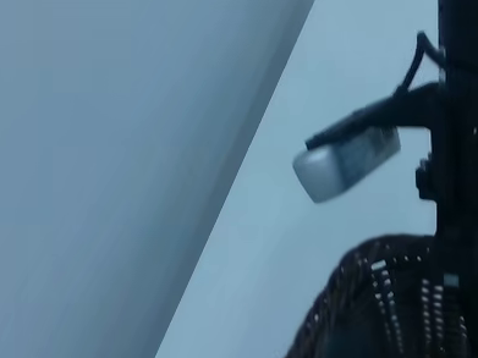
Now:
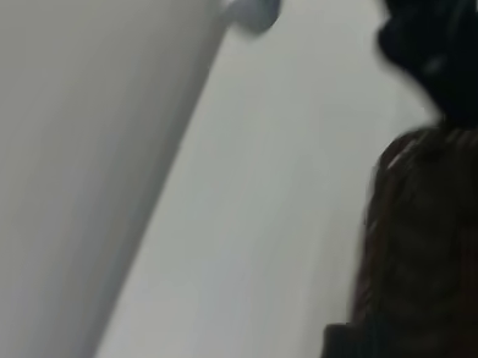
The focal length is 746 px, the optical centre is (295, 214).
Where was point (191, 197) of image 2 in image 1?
[196, 337]
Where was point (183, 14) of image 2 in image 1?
[195, 160]
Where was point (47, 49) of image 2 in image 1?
[64, 195]
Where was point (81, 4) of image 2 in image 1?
[99, 153]
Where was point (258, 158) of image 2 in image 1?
[263, 299]
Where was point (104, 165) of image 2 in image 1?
[112, 304]
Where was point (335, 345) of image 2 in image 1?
on the gripper
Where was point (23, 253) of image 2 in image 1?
out of view
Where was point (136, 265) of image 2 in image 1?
out of view
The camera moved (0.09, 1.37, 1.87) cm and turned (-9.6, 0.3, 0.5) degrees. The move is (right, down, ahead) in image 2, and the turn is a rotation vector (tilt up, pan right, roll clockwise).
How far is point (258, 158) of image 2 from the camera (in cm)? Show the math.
In image 1: (263, 299)
Lens distortion: small
Corrected for the turn = (263, 299) rotated by (9.6, -0.3, -0.5) degrees = (259, 174)
Shift in y = 174 - 158 = 16 px
Pixels from centre = 174 - 214 = -40 px
Depth = (focal length * move down - pixels from centre * move ahead) / shift = (746 * 1.37 - (-40) * 1.87) / 16 = (1022.02 - (-74.8)) / 16 = 1096.82 / 16 = 68.6 cm
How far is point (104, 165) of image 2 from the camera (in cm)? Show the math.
In image 1: (112, 304)
Lens distortion: small
Corrected for the turn = (112, 304) rotated by (9.6, -0.3, -0.5) degrees = (109, 180)
Shift in y = 180 - 165 = 15 px
Pixels from centre = 180 - 214 = -34 px
Depth = (focal length * move down - pixels from centre * move ahead) / shift = (746 * 1.37 - (-34) * 1.87) / 15 = (1022.02 - (-63.58)) / 15 = 1085.6 / 15 = 72.4 cm
